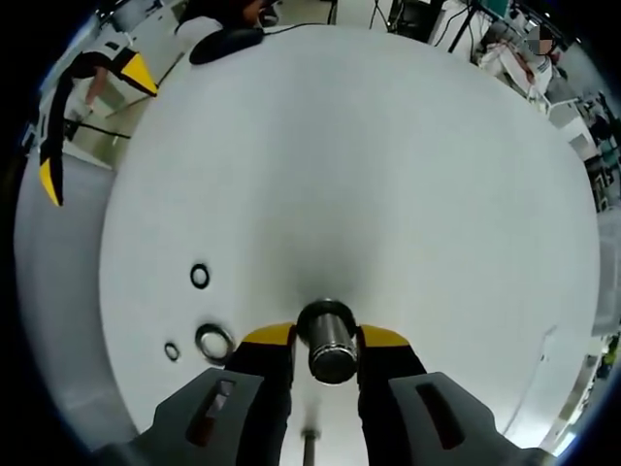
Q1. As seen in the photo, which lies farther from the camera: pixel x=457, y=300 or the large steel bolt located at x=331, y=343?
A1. Pixel x=457, y=300.

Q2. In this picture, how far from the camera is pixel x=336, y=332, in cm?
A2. 8.6 cm.

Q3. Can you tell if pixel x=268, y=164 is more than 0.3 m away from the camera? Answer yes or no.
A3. No.

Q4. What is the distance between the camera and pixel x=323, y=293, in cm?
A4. 13.4 cm.

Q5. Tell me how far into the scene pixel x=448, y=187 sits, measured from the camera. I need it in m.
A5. 0.145 m.

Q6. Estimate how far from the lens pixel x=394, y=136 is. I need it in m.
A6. 0.152 m.

